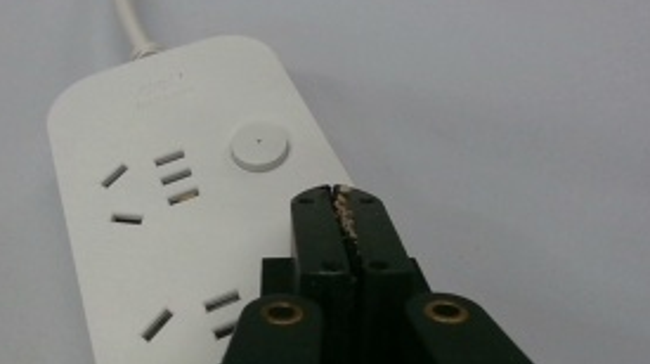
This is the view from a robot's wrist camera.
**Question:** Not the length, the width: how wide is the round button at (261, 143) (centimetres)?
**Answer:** roughly 1.4 centimetres

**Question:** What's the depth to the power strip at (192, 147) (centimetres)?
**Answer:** roughly 13.3 centimetres

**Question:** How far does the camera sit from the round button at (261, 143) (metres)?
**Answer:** roughly 0.131 metres

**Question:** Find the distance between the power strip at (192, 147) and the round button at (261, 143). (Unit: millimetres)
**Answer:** roughly 18 millimetres

